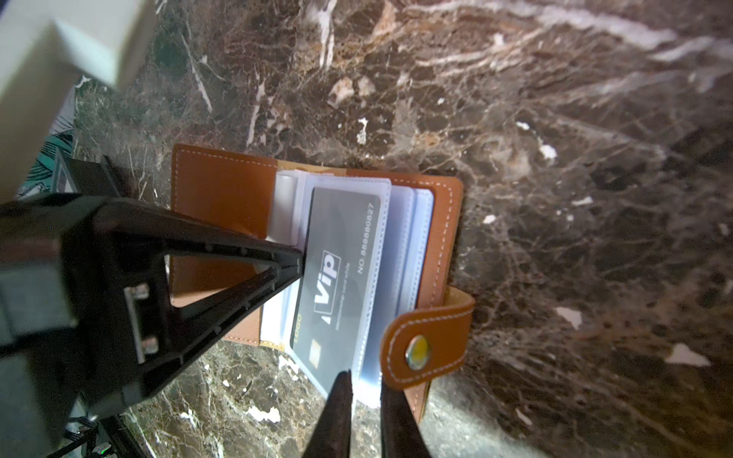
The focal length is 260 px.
Which is more close to camera, the spot at column 640, row 103 or the spot at column 479, row 55? spot at column 640, row 103
i need the depth for the spot at column 552, row 284
[inches] 4
camera to the spot at column 538, row 435 distance pls
[inches] 4
is the spot at column 600, row 96 further away than 6 inches from cam
Yes or no? No
